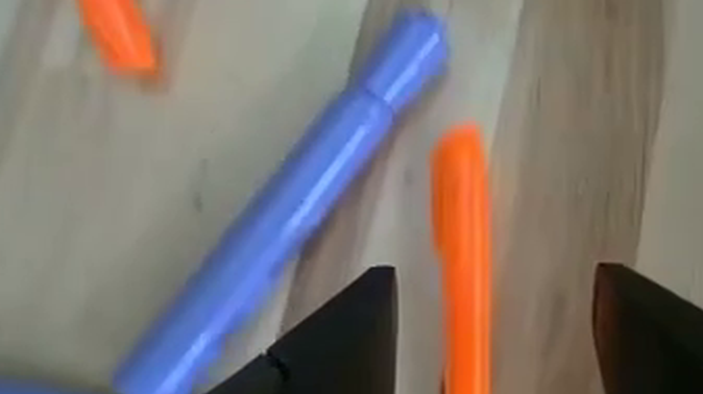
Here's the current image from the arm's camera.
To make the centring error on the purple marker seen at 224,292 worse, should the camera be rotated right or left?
right

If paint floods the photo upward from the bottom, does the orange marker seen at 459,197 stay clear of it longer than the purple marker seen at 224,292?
yes

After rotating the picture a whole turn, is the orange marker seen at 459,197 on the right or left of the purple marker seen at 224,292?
right

